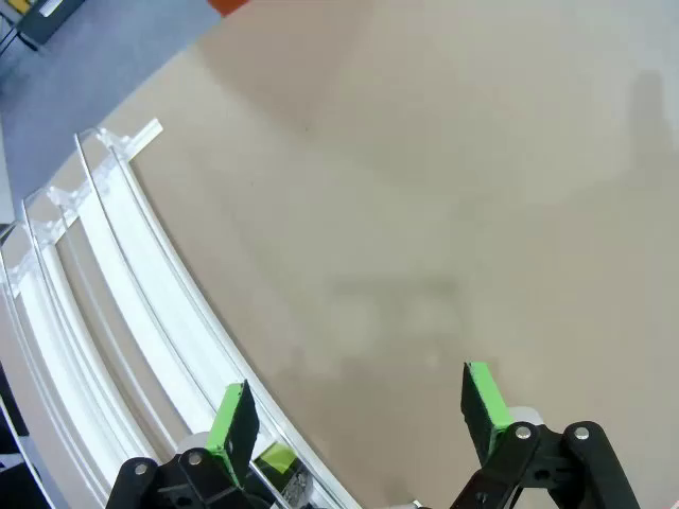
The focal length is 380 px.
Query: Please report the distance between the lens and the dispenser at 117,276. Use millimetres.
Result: 273
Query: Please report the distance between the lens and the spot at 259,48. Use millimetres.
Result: 284
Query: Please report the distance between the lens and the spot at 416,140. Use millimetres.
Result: 256
